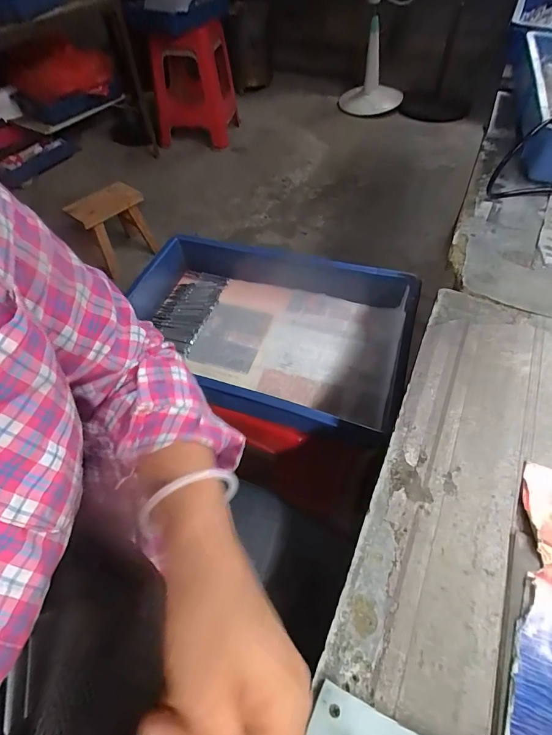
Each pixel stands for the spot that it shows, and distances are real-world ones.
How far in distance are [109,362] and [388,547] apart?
0.246 metres

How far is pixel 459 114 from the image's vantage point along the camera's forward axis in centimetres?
196.1

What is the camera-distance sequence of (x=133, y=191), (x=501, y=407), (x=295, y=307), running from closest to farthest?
1. (x=501, y=407)
2. (x=295, y=307)
3. (x=133, y=191)

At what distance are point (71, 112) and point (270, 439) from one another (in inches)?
70.95

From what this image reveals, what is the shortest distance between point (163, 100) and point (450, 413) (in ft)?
6.857

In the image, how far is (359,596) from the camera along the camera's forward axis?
0.884 ft

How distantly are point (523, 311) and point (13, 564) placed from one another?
0.493 metres

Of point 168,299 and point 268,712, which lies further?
point 168,299

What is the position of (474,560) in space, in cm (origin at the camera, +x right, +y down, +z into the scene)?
(14.5, 14.1, 28.1)

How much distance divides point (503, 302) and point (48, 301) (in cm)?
44.1

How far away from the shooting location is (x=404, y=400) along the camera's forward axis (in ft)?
1.178

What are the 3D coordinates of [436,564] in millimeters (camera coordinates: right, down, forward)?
(117, 144, 280)

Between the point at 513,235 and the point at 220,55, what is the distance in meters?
1.783

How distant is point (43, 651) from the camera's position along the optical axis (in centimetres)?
22.2

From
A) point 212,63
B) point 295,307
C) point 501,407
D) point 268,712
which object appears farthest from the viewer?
point 212,63

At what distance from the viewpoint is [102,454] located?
0.400m

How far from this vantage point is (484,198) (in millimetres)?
551

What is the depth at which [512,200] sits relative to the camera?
1.819 ft

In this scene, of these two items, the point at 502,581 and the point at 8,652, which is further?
the point at 502,581

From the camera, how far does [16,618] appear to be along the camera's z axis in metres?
0.196

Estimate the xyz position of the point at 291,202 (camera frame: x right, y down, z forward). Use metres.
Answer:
(0.062, -0.657, 1.528)

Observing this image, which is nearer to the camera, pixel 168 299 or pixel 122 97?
pixel 168 299

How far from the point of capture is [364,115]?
199.3 cm
